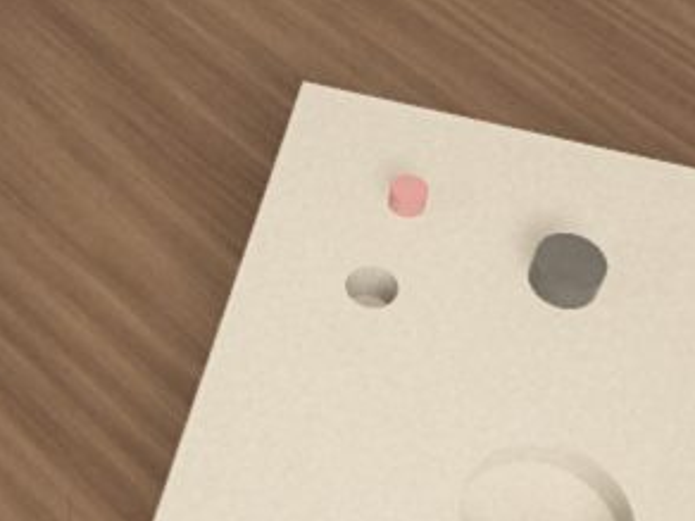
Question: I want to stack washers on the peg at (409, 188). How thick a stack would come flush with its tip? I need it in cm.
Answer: 0.7

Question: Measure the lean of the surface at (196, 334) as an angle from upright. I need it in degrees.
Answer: 90

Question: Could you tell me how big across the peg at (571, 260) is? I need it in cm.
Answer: 2.3

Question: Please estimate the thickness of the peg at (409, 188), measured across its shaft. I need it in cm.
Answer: 1.2

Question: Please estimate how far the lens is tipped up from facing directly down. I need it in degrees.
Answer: 40

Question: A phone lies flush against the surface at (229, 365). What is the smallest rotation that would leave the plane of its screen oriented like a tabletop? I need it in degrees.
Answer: 0

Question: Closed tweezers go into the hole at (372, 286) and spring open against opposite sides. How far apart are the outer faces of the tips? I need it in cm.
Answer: 1.6

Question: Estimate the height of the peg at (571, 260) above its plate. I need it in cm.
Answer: 1.0

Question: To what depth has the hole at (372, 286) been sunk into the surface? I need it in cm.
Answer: 1.5

